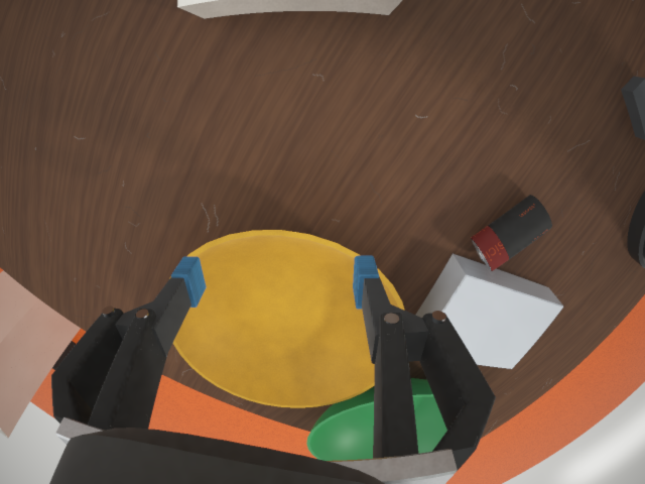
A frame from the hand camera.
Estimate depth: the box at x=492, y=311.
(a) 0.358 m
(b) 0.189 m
b
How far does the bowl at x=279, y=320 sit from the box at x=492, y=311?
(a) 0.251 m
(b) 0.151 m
b
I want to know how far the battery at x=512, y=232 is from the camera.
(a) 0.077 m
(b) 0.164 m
b
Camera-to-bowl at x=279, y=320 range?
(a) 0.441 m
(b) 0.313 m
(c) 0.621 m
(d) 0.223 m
d
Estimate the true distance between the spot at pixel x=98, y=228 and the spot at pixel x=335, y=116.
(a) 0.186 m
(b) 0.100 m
a
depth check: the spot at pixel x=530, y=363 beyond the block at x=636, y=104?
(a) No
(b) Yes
b
